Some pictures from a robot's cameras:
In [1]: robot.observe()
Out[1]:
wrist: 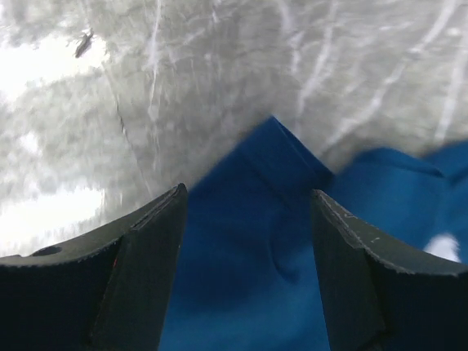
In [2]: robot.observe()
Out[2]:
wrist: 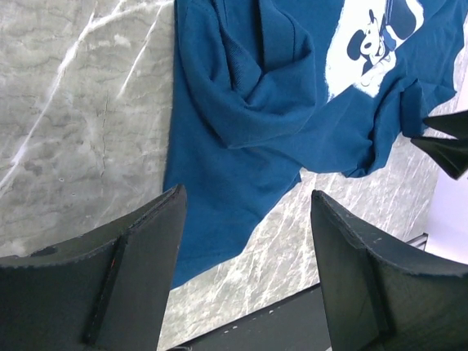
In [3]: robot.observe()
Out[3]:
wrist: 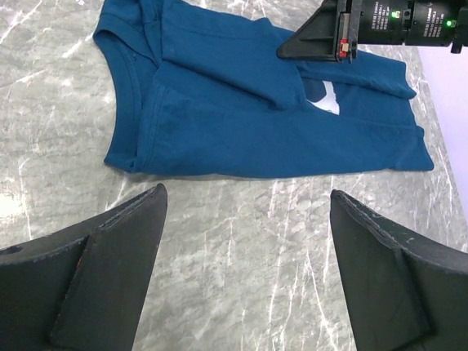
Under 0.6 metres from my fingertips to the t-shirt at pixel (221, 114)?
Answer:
Yes
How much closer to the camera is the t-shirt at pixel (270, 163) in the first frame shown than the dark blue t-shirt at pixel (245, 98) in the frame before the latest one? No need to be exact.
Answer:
0.03 metres
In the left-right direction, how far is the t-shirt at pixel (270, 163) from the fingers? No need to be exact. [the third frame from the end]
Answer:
0.01 metres right
